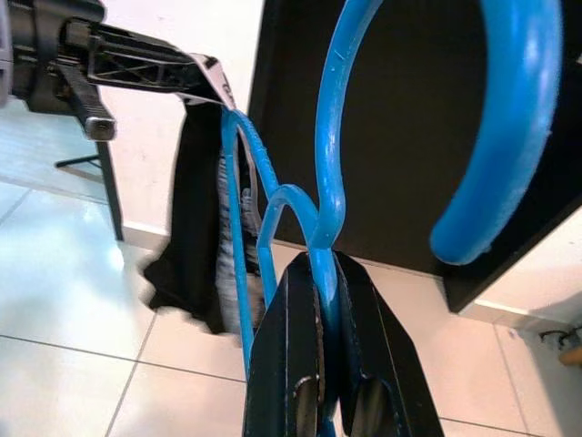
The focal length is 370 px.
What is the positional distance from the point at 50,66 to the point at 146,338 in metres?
0.884

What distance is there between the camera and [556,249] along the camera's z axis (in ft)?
3.117

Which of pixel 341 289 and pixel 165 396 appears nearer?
pixel 341 289

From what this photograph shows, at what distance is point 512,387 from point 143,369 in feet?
3.285

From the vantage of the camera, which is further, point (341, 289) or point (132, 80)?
point (132, 80)

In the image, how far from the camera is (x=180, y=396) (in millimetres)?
872

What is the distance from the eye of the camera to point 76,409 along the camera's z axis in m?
0.803

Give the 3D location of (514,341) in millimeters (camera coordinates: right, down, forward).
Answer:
(691, 402, 1137)

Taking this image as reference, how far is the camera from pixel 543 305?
3.575ft

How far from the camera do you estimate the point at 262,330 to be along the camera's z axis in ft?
0.242

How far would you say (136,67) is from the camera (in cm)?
20.2

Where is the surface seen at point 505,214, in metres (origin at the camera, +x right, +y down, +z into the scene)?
(0.041, 0.000, 0.070)

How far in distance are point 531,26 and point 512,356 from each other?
1.292 m

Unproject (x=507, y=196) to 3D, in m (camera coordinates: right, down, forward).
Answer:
(0.041, -0.003, 0.069)

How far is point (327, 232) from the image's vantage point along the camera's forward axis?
88mm

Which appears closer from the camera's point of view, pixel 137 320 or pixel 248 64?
pixel 248 64

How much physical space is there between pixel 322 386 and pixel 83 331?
102.8 centimetres

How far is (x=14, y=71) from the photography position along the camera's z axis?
177 mm

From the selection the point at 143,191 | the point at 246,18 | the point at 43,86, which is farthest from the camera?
the point at 143,191

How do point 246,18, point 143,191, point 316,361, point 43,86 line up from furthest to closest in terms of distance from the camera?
point 143,191 > point 246,18 > point 43,86 > point 316,361

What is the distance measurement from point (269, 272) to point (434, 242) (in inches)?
2.96

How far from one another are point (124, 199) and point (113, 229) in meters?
0.210

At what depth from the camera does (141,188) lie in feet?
3.080
